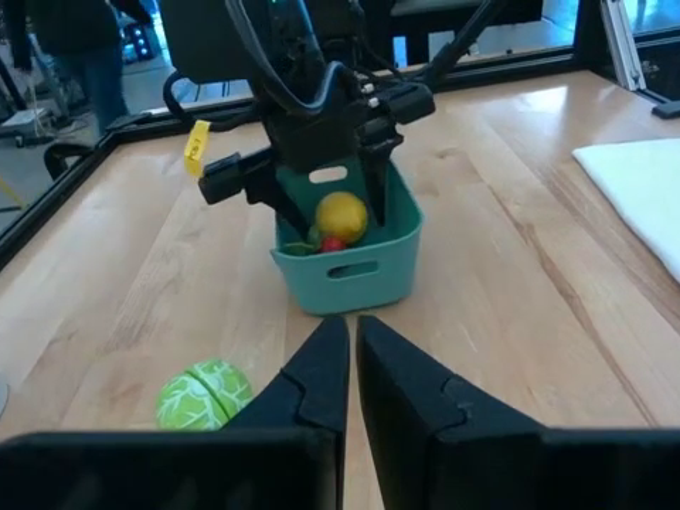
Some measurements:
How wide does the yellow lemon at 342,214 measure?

4 centimetres

